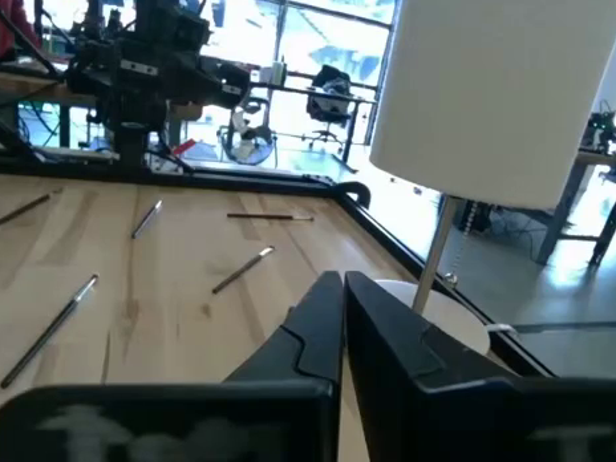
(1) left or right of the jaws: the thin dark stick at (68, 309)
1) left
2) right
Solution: 1) left
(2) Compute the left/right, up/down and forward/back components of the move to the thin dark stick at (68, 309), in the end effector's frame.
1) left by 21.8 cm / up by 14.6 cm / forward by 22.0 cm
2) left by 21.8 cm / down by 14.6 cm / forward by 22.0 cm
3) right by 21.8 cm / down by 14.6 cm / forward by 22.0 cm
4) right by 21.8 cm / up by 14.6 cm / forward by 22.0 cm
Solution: 2) left by 21.8 cm / down by 14.6 cm / forward by 22.0 cm
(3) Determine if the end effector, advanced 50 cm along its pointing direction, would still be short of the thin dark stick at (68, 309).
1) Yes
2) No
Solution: 2) No
